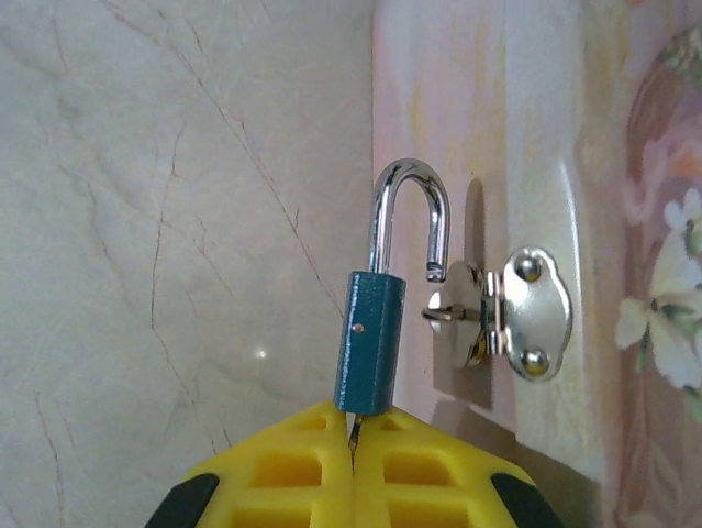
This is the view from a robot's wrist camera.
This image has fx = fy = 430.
the padlock @ <370, 341> range from camera (centimetres)	7.5
real distance the padlock @ <370, 341> to the key @ <353, 432> (centimetres)	1.8
the key @ <353, 432> distance to camera (centimetres)	7.8
closer one (the surface at <230, 208>, the surface at <648, 47>)	surface at <648, 47>
depth at the surface at <290, 464> (centimetres)	7.3
